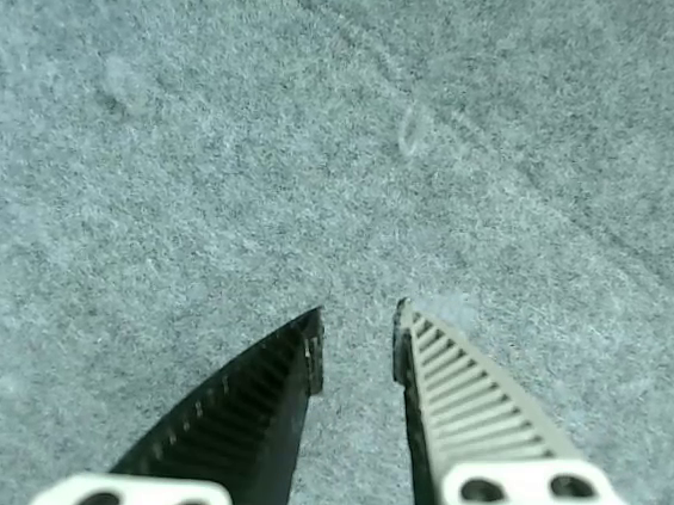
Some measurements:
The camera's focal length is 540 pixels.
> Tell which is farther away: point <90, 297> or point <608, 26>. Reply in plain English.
Point <90, 297> sits farther back.
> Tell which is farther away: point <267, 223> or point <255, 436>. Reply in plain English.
Point <267, 223> sits farther back.
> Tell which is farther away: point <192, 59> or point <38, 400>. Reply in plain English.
Point <38, 400> sits farther back.
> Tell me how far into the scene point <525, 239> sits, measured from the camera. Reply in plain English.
Close to 18.3 cm.
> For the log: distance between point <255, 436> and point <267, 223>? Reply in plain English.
Just about 10.5 cm.
